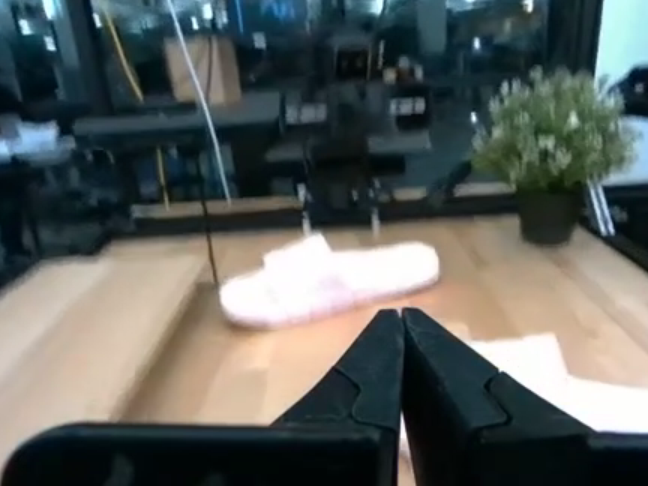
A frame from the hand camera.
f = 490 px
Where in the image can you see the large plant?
(x=554, y=135)
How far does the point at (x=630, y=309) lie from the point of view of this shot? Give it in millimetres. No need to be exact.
~483 mm
